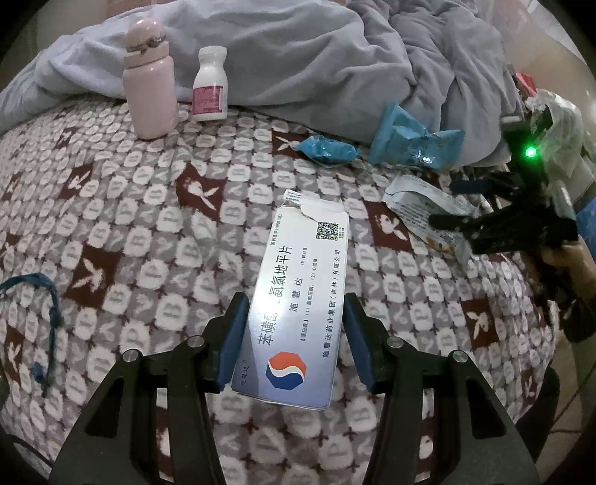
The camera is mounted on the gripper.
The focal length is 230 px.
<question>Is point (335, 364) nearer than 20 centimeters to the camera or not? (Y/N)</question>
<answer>Y.</answer>
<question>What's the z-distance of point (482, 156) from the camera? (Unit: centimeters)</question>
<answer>~25.7 centimeters.</answer>
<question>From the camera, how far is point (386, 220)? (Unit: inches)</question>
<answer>~9.2 inches.</answer>
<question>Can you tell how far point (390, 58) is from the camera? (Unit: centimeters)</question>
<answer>~19.6 centimeters.</answer>
